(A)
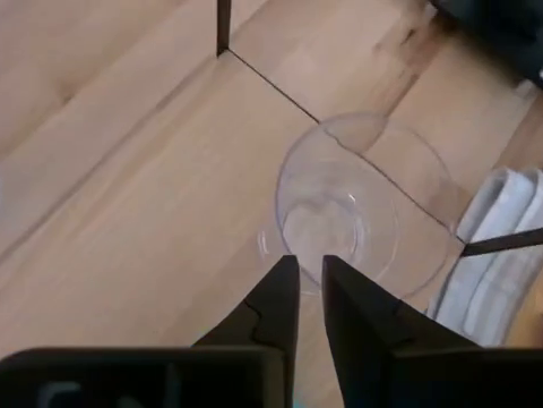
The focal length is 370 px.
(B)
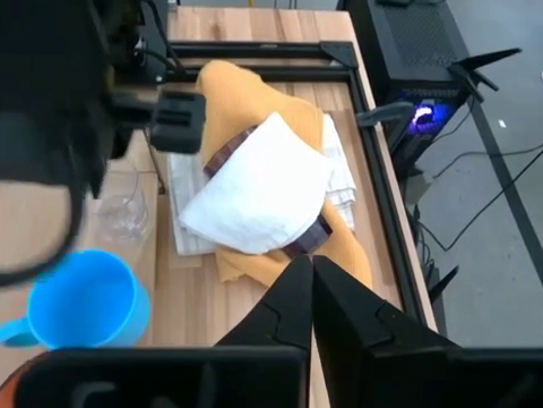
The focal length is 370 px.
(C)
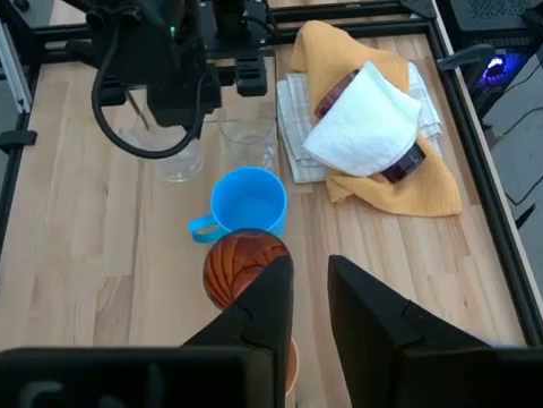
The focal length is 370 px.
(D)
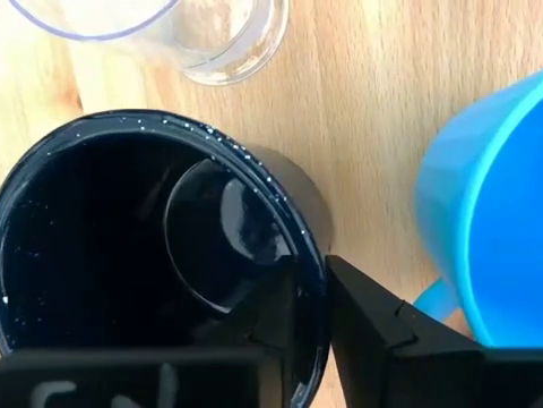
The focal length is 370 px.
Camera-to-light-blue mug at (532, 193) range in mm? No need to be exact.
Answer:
146 mm from the camera.
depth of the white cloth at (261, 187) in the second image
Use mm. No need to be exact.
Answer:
Maybe 410 mm.
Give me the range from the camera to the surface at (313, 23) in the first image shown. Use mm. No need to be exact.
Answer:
Approximately 308 mm.
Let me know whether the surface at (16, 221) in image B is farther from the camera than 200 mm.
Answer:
Yes
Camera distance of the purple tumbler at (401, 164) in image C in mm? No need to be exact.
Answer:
The depth is 509 mm.
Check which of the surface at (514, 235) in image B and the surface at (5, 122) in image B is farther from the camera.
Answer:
It's the surface at (514, 235) in image B.
